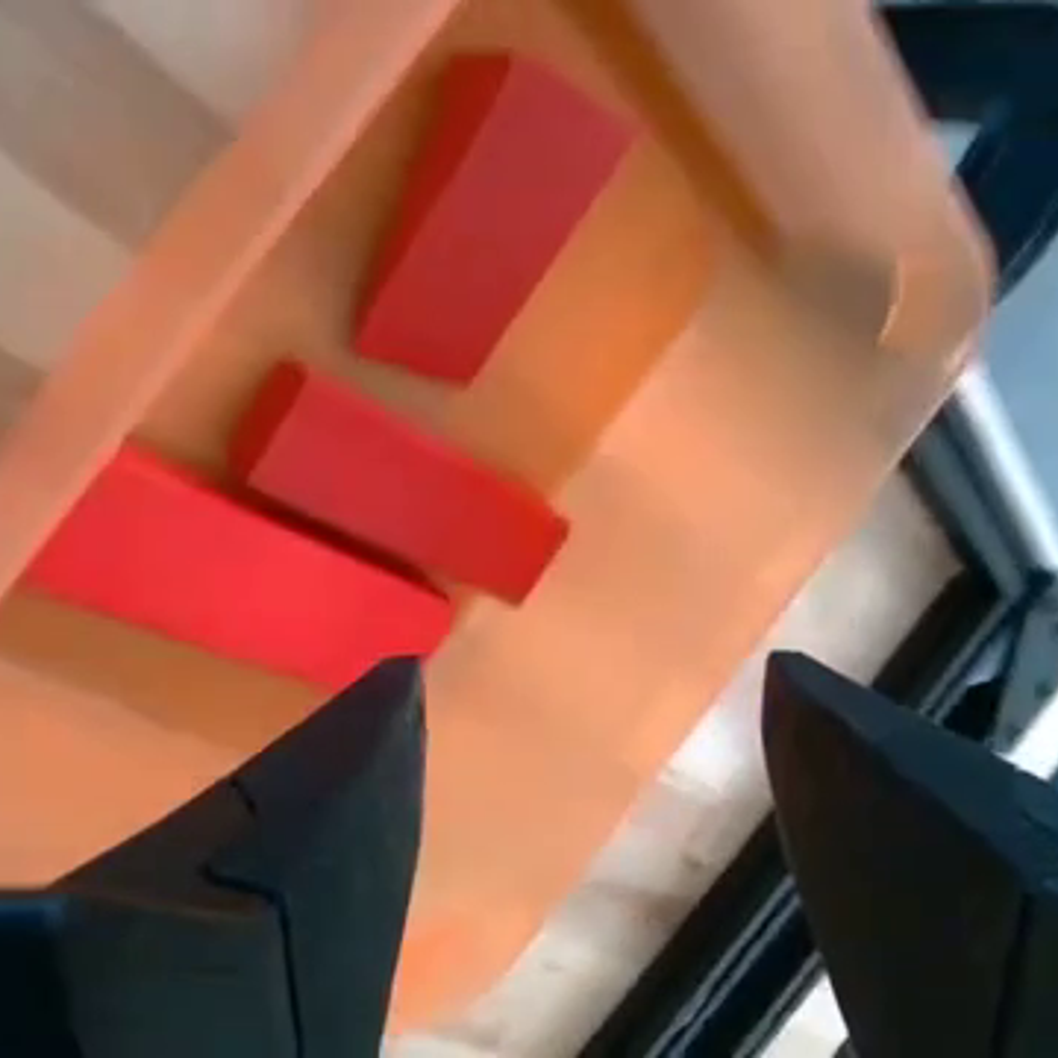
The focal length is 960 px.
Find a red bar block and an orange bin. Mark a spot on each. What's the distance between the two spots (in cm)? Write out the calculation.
Red bar block: pixel (527, 145), depth ~ 17.4 cm
Orange bin: pixel (709, 392), depth ~ 23.5 cm
Offset in the image plane ~ 5.8 cm
Depth offset = 23.5 - 17.4 = 6.1 cm
Distance = sqrt(offset in the image plane**2 + depth offset**2) = sqrt(5.8**2 + 6.1**2) = 8.4 cm
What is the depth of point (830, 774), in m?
0.087
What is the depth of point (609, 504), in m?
0.242
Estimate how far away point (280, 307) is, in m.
0.181
